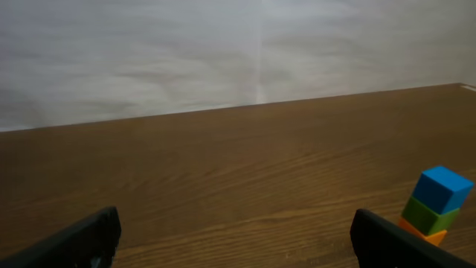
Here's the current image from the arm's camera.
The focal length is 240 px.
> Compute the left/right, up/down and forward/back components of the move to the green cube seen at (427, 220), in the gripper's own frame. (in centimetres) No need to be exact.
Right: 19 cm / down: 11 cm / forward: 12 cm.
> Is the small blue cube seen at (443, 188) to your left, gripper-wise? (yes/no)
No.
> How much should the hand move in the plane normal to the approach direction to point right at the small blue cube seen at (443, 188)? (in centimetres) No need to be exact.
Right: 19 cm / down: 7 cm.
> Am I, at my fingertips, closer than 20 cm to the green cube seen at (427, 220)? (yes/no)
No.
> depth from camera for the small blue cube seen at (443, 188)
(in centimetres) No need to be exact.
23 cm.
